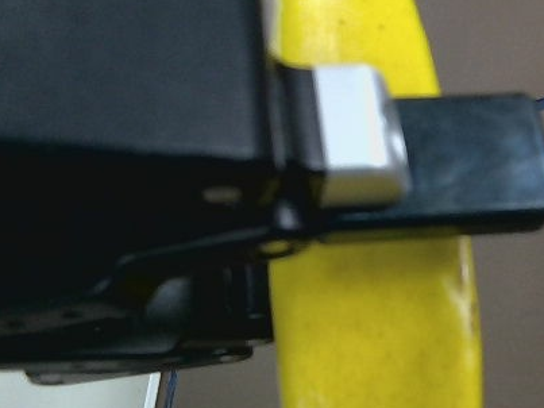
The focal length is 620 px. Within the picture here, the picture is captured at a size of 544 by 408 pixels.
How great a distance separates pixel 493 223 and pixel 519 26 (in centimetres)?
34.1

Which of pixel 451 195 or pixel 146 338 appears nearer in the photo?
pixel 451 195

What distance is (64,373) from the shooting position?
137 mm

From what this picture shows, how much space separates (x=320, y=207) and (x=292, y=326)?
0.027 metres

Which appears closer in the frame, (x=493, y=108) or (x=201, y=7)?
(x=201, y=7)

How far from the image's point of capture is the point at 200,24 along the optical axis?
6.2cm

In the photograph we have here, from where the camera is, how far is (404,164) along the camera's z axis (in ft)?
0.268

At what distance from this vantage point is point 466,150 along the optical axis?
0.085 m

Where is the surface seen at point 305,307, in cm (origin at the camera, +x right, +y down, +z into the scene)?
(0.5, 1.7, 10.0)

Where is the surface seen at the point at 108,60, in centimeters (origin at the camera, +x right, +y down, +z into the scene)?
(-1.4, -1.3, 5.7)

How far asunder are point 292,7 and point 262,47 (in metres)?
0.047

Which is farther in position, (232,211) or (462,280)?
(462,280)

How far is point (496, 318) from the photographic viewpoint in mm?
324

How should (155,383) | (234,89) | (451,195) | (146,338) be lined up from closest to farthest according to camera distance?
(234,89), (451,195), (146,338), (155,383)

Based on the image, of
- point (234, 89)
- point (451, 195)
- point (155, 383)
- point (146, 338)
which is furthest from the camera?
point (155, 383)

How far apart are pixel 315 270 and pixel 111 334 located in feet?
0.160

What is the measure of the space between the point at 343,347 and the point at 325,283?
11mm

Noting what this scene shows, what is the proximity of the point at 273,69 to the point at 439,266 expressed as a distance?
0.148 feet

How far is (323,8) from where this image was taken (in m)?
0.108

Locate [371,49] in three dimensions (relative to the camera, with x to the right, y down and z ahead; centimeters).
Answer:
(1.7, -2.6, 10.5)

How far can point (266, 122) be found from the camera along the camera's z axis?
2.57 inches

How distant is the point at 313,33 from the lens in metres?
0.107

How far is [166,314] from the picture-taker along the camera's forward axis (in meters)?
0.129
